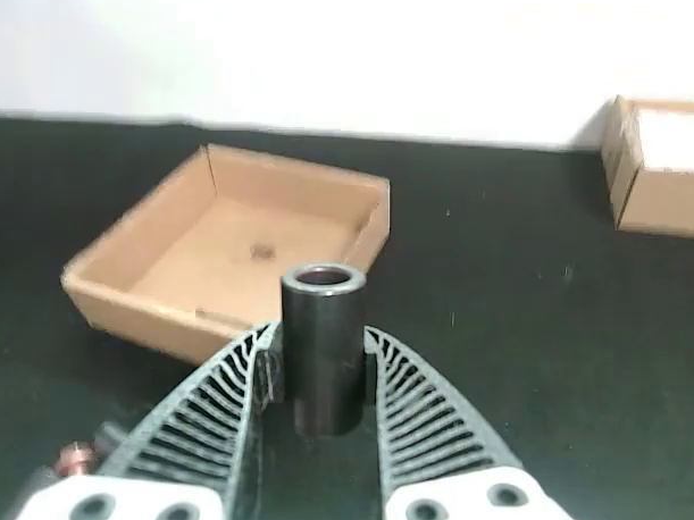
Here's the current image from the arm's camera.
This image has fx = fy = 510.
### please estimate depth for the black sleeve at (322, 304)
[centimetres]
11.2 cm

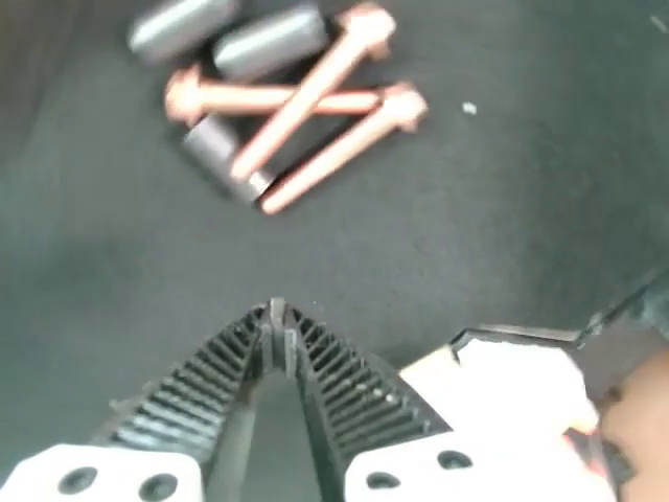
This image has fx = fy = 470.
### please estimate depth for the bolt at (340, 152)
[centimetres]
18.8 cm

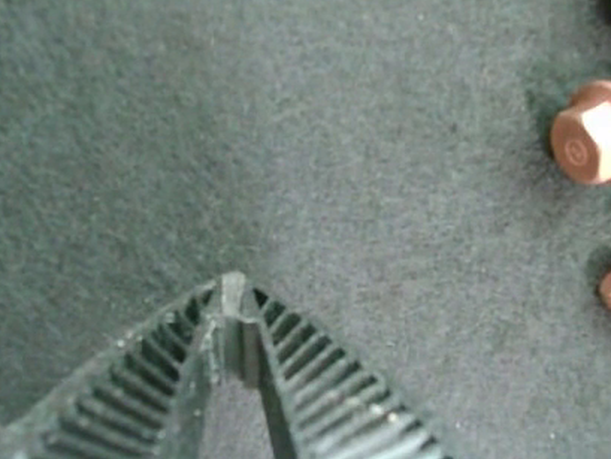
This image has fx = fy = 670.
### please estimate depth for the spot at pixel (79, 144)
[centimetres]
12.3 cm

